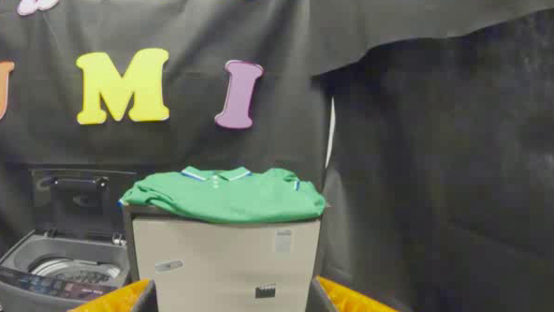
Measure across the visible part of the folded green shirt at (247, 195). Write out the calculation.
Actual size ≈ 39.3 cm
Opposite edges: (125, 193), (323, 197)
Apparent size = sqrt((323 - 125)^2 + (197 - 193)^2) = 198 px
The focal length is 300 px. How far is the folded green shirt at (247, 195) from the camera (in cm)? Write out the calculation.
Distance from the camera = focal length * actual size / apparent size = 300 * 39.3 / 198 = 59.5 cm
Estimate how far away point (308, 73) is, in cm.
111.4
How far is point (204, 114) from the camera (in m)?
1.137
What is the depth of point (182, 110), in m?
1.118
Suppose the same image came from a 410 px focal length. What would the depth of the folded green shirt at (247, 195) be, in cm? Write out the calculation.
Distance from the camera = focal length * actual size / apparent size = 410 * 39.3 / 198 = 81.4 cm
